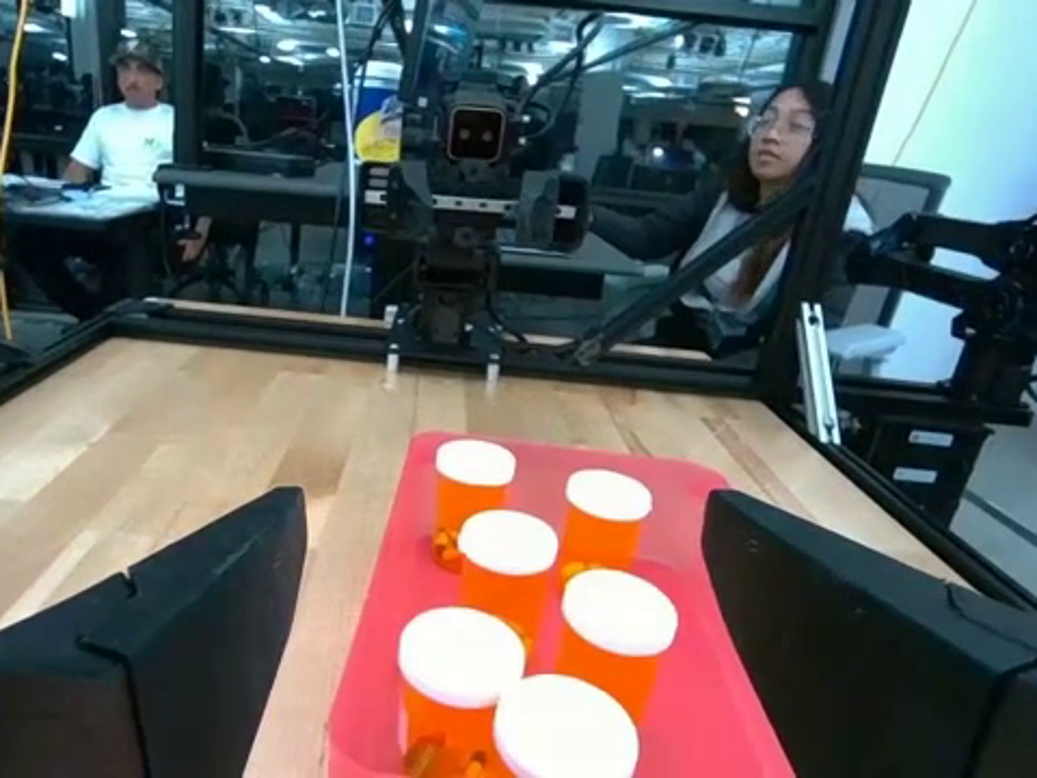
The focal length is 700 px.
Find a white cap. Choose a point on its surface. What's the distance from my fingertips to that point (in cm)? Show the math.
Where the fingertips would meet: pixel (485, 518), depth ~ 11.0 cm
White cap: pixel (560, 725), depth ~ 22.1 cm
Forward = object depth - fingertip depth = 22.1 - 11.0 = 11.1 cm
Right of the fingertips ~ 3.4 cm
Down from the fingertips ~ 8.6 cm
Straight-line distance = sqrt(forward**2 + right**2 + down**2) = sqrt(11.1**2 + 3.4**2 + 8.6**2) = 14.4 cm
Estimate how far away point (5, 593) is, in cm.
35.8
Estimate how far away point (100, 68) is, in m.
2.854
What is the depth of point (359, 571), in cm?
40.5
